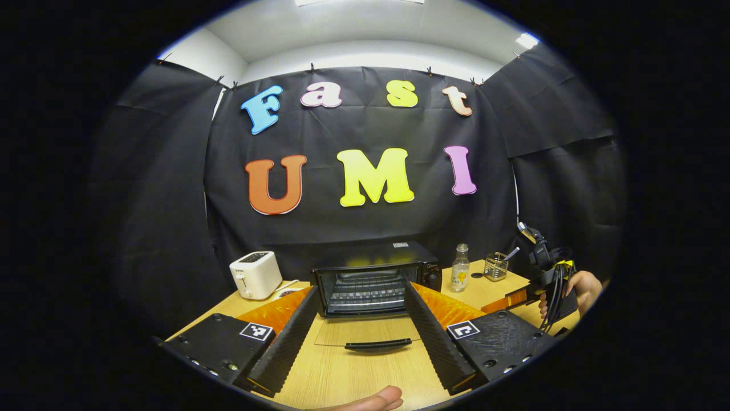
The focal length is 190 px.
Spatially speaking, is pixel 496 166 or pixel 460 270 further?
pixel 496 166

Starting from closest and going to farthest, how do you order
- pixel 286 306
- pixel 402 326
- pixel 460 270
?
pixel 286 306 < pixel 402 326 < pixel 460 270

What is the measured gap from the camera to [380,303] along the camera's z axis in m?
0.45

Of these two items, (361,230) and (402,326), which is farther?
(361,230)

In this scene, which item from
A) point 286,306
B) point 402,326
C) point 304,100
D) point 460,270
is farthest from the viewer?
point 304,100

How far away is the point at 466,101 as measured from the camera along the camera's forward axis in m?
0.82

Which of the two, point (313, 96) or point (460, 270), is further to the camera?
point (313, 96)

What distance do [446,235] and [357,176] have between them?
0.53m

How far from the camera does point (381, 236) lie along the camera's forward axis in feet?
2.60

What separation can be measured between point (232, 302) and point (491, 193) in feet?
4.32

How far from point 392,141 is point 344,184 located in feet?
1.09

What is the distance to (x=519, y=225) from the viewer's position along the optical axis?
0.81 meters

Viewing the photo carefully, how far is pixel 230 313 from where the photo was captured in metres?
0.37

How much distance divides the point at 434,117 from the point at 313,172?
2.296ft

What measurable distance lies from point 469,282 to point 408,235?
0.36m

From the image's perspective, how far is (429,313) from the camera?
3.47 inches

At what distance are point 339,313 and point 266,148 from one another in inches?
33.06

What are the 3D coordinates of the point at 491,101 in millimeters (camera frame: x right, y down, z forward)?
(891, -839, 799)

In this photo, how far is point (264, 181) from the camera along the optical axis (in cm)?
74.6

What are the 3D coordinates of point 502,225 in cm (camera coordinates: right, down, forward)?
(80.7, 10.6, 82.1)

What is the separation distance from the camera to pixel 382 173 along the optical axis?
0.81m

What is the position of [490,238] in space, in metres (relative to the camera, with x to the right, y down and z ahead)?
(0.710, 0.185, 0.819)

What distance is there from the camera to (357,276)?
2.023 feet
